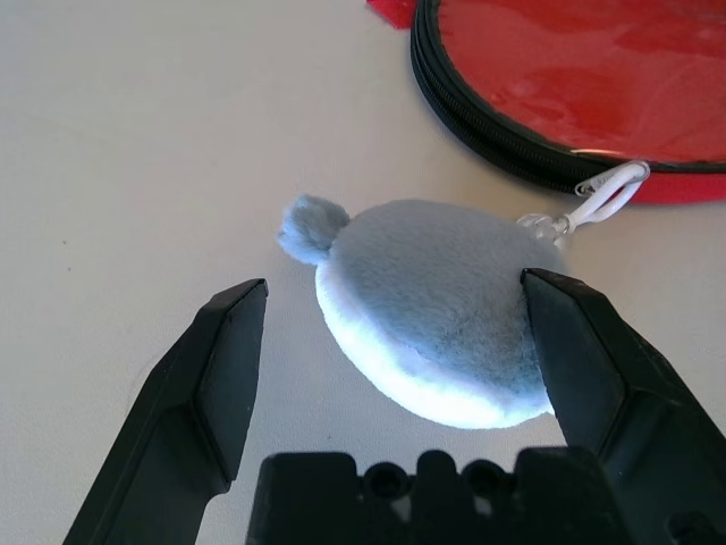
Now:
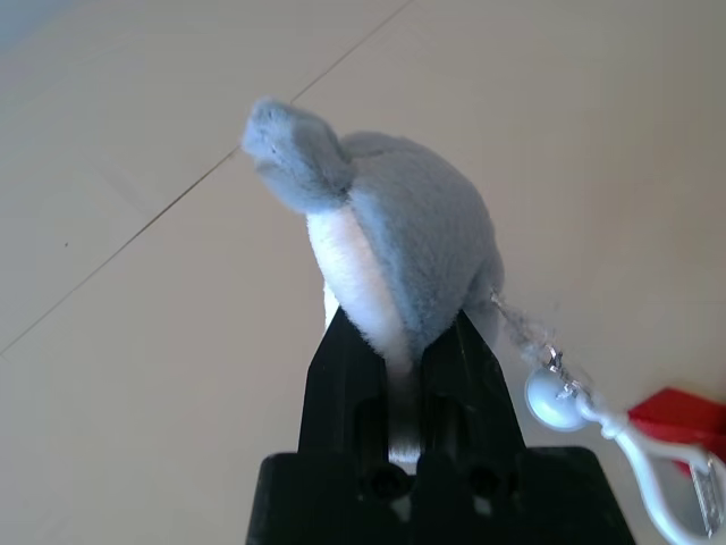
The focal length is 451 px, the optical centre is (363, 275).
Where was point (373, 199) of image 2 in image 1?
moved
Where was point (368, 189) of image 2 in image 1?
moved
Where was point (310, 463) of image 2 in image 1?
on the gripper
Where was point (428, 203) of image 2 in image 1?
moved
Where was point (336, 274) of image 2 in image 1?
moved
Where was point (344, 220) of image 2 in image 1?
moved
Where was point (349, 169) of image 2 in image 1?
moved
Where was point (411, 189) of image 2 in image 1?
moved
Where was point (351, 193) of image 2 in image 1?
moved
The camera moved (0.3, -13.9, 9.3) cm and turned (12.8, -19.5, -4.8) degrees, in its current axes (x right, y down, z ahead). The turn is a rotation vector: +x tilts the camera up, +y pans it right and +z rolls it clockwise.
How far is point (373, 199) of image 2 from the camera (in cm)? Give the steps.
In image 1: it moved, so can't triangulate
Depth by eye ≈ 8.8 cm
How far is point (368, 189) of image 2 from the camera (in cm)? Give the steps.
In image 1: it moved, so can't triangulate
Depth by eye ≈ 8.9 cm
